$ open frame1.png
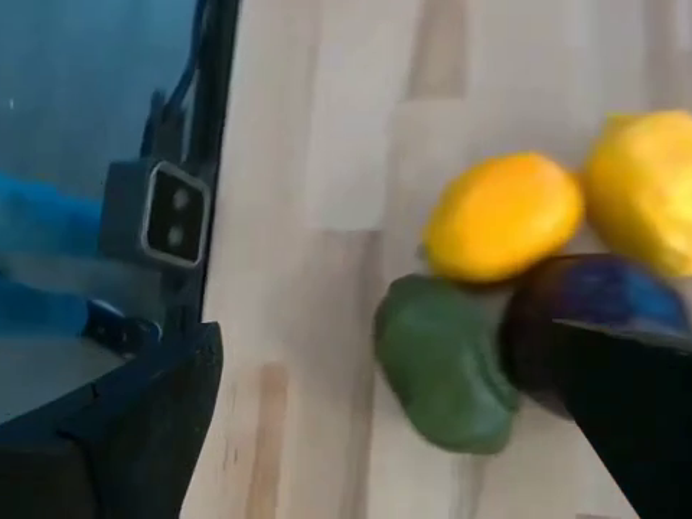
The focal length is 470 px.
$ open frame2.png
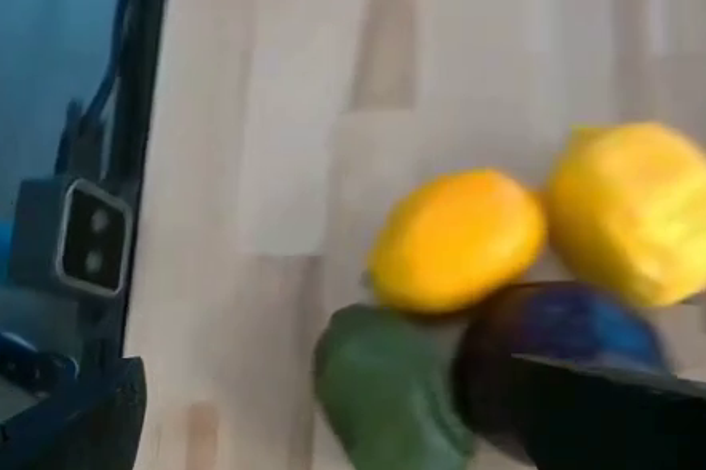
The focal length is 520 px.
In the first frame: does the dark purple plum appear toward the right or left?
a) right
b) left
a
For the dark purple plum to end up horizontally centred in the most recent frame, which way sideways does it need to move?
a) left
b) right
a
